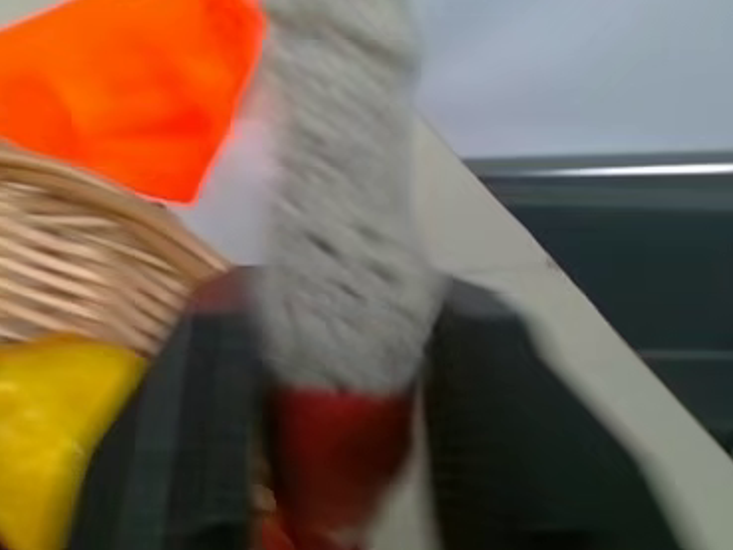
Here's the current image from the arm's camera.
What is the depth value of pixel (386,261)? Tell me briefly.
Answer:
Pixel (386,261) sits about 73 mm away.
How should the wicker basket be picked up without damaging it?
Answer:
Grip it gently by its sturdy rim so the woven strands aren't crushed.
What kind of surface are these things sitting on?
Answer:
A pale, smooth surface
If I'm looking through this camera, how far away is pixel (296,537)? Tell me briefly.
Answer:
About 93 mm from the camera.
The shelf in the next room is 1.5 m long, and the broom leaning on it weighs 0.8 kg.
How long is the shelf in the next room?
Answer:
1.5 m
Tell me the distance from the viewpoint to the spot seen at (34,429). Tell me briefly.
Answer:
Depth: 161 mm.
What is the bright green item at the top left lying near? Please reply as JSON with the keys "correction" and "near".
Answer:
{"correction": "The item at the top left is bright orange, not green.", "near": "the rim of a woven basket"}
